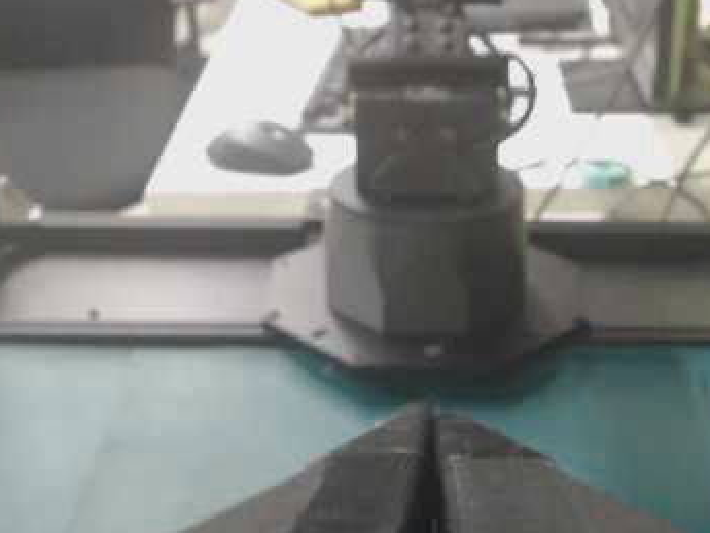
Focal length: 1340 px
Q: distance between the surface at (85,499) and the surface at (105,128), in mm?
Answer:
They're about 1270 mm apart.
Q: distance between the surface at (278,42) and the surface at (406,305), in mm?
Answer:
They're about 1143 mm apart.
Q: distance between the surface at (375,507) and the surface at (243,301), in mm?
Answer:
They're about 758 mm apart.
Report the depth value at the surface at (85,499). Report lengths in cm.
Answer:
That's 66.4 cm.
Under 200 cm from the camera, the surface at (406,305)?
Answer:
yes
